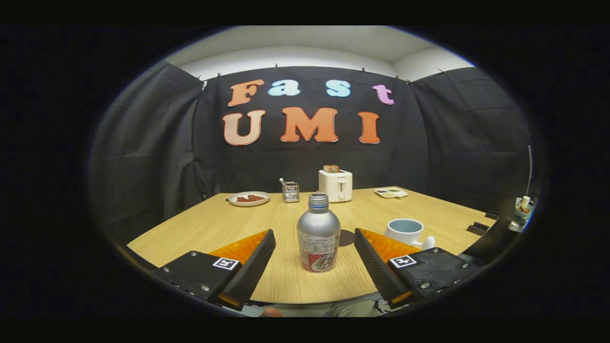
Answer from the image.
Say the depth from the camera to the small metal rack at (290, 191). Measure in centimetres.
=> 69.7
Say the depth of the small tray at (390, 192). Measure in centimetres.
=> 76.0
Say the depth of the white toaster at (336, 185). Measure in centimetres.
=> 65.2
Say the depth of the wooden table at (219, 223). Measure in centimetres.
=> 45.2
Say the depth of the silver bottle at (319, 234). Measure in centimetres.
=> 20.1
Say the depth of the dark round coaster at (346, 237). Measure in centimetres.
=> 35.5
